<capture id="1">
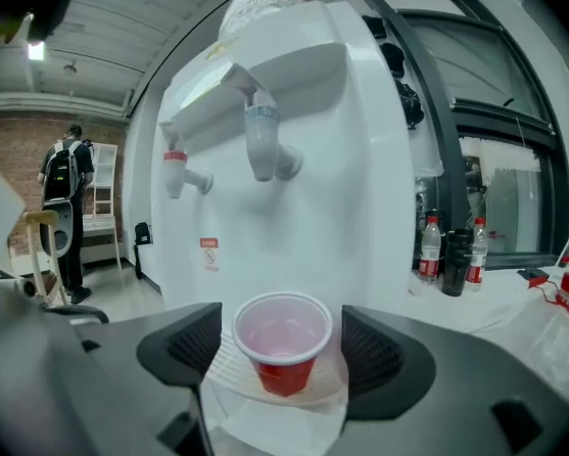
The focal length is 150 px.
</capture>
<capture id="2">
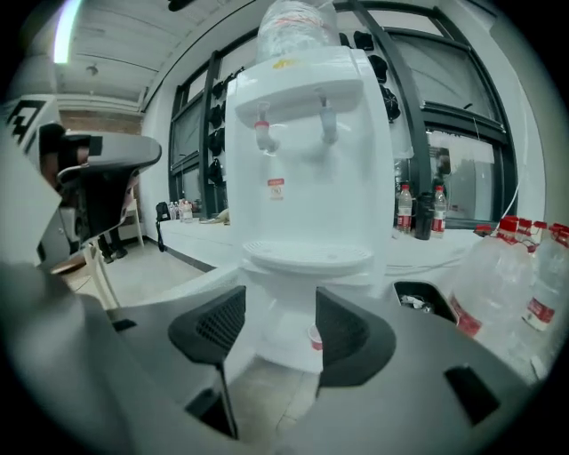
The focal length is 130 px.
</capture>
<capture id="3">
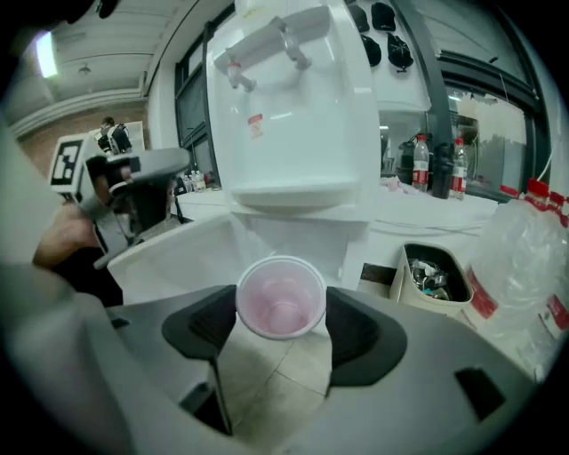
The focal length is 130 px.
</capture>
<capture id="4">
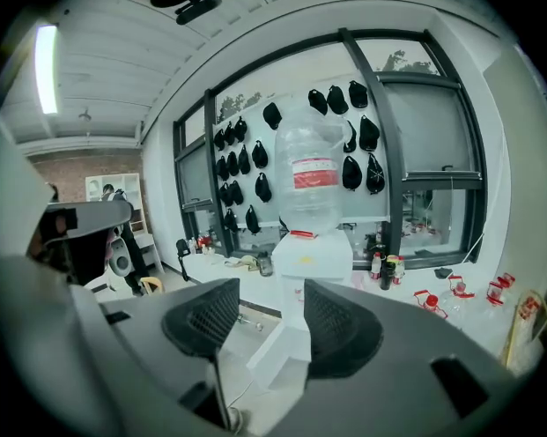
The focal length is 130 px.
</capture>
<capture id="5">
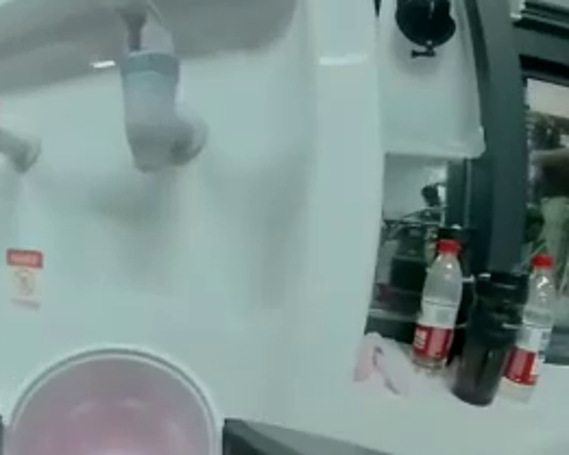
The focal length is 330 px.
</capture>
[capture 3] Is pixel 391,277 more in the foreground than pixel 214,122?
No
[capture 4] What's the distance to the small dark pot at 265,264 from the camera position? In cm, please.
108.7 cm
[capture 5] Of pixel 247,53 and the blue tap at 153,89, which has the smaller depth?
The blue tap at 153,89
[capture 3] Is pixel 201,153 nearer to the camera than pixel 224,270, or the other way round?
Pixel 224,270
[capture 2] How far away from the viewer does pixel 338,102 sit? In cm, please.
18.1 cm
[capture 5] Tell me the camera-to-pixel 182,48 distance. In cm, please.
16.9 cm
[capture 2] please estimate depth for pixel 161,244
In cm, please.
131.8 cm
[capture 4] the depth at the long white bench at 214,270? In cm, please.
133.5 cm
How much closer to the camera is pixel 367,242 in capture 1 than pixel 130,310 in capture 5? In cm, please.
7.0 cm
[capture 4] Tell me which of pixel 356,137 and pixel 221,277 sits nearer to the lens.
Pixel 356,137
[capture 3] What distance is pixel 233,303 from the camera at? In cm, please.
8.3 cm
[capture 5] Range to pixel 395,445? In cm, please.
45.7 cm
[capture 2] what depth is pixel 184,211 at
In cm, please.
107.2 cm
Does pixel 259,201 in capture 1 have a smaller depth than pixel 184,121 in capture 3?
Yes
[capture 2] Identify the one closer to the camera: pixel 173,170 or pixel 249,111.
Pixel 249,111
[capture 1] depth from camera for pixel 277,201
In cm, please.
14.2 cm
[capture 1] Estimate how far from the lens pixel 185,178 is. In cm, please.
14.5 cm
